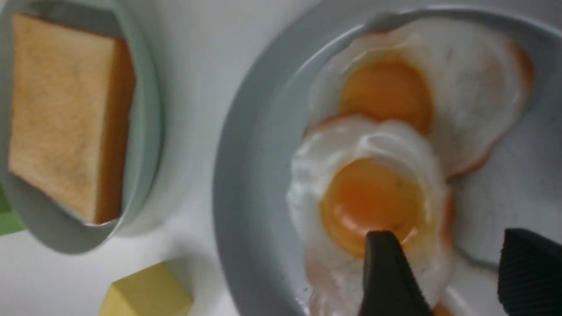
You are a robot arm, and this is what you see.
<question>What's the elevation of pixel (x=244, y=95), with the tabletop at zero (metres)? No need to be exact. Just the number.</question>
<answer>0.02</answer>
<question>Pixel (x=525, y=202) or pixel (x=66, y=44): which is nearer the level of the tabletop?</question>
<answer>pixel (x=525, y=202)</answer>
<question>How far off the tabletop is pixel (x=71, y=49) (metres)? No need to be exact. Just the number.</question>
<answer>0.02</answer>
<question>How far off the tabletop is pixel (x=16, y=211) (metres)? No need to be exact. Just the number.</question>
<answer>0.02</answer>
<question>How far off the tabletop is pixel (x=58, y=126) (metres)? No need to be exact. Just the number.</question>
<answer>0.02</answer>
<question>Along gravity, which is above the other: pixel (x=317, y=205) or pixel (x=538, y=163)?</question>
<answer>pixel (x=317, y=205)</answer>
